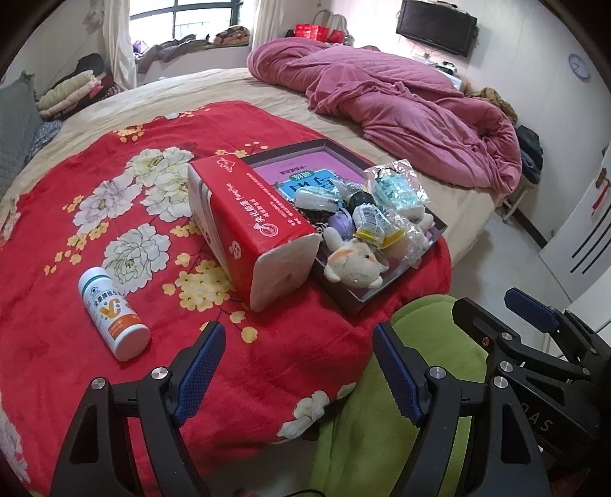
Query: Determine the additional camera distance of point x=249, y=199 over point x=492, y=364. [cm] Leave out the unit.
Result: 14.7
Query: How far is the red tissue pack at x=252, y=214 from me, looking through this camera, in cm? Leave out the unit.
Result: 21.0
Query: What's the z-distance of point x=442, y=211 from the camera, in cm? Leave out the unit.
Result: 42.0
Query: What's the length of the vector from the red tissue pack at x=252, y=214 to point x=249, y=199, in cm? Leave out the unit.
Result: 2.3
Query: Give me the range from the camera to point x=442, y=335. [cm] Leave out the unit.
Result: 20.1
